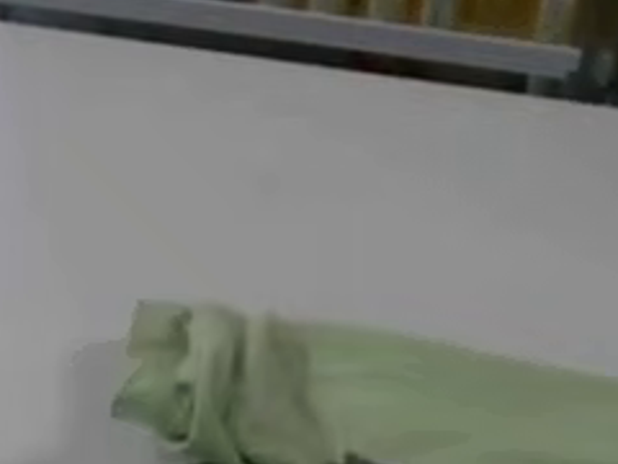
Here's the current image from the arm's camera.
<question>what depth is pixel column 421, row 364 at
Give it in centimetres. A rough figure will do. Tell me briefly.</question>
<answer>Maybe 29cm.</answer>
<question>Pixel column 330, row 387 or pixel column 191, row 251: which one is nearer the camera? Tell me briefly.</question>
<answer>Pixel column 330, row 387, it seems.</answer>
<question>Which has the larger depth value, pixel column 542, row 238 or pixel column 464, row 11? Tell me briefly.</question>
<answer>Pixel column 464, row 11, by depth.</answer>
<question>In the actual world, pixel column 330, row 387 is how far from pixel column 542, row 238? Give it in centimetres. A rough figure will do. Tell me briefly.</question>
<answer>18cm</answer>
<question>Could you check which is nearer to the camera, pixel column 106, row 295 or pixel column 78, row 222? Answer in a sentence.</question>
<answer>The nearer one is pixel column 106, row 295.</answer>
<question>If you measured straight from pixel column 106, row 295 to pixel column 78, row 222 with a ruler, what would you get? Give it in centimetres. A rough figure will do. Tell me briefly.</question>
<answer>Around 6cm.</answer>
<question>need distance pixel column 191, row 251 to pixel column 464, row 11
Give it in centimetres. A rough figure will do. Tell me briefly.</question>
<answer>Looks like 86cm.</answer>
